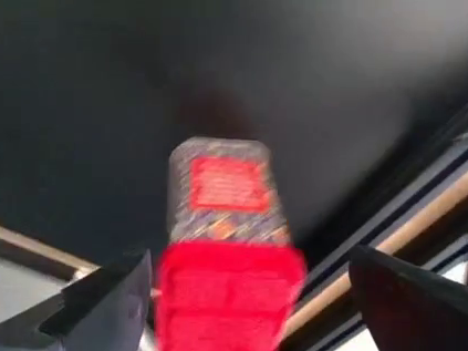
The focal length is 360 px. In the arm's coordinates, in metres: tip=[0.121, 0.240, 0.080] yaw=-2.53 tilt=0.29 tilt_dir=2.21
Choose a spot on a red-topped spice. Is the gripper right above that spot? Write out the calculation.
Red-topped spice: at (218, 264)
Where the gripper would land: (251, 224)
Gap right in the image ~ -0.012 m
Gap up in the image ~ -0.008 m
Image right, in the arm's axes = (cos(yaw), sin(yaw)) = (cos(-2.53), sin(-2.53)) = (-0.819, -0.574)
Image up, in the arm's axes = (-sin(yaw), cos(yaw)) = (0.574, -0.819)
Move = gap right * image right + gap up * image up = -0.012 * (-0.819, -0.574) + (-0.008) * (0.574, -0.819) = (0.005, 0.013) m
New position = tip + move = (0.121, 0.240) + (0.005, 0.013) = (0.126, 0.253) m
Distance to move = sqrt(0.005**2 + 0.013**2) = 0.014 m
Lined up (within 0.02 m)? 0.014 < 0.02, so yes
